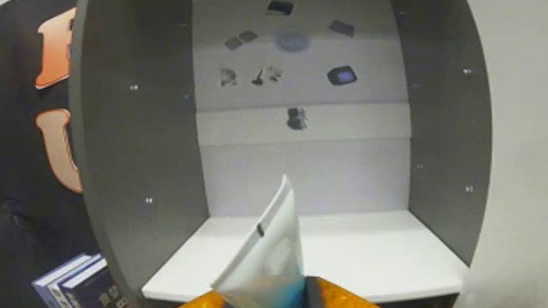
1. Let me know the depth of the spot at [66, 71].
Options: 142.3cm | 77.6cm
77.6cm
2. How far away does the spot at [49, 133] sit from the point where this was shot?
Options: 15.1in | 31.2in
31.2in
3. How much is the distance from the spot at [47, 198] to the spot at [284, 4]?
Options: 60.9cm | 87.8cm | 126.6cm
87.8cm
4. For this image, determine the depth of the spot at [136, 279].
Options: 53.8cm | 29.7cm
29.7cm
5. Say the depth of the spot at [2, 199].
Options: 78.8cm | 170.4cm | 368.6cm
78.8cm
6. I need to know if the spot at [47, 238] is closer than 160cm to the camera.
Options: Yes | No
Yes
